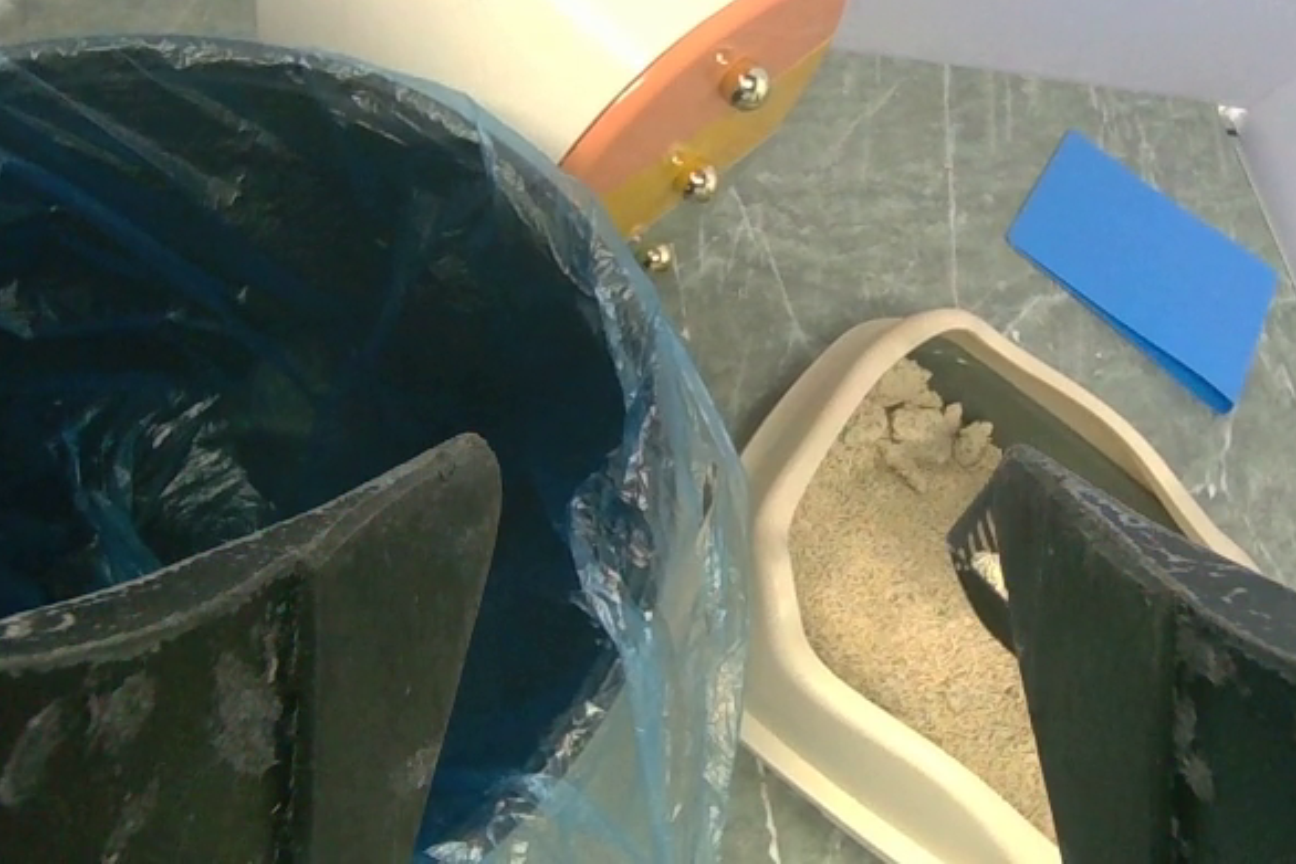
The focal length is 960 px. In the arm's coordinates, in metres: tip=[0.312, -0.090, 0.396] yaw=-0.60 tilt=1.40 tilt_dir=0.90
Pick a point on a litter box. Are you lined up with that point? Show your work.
Litter box: at (872, 774)
Going straight down, the gripper lands at: (578, 610)
Gap right in the picture ≈ 0.183 m
Gap up in the picture ≈ -0.020 m
Picture right, in the arm's axes = (cos(yaw), sin(yaw)) = (cos(-0.60), sin(-0.60)) = (0.825, -0.565)
Picture up, in the arm's axes = (-sin(yaw), cos(yaw)) = (0.565, 0.825)
Move = gap right × picture right + gap up × picture up = 0.183 × (0.825, -0.565) + (-0.020) × (0.565, 0.825) = (0.140, -0.120) m
Goal = tip + move = (0.312, -0.090) + (0.140, -0.120) = (0.452, -0.210) m
Distance to move = √(0.140² + (-0.120)²) = 0.184 m
Lined up (within 0.02 m)? 0.184 ≥ 0.02, so no
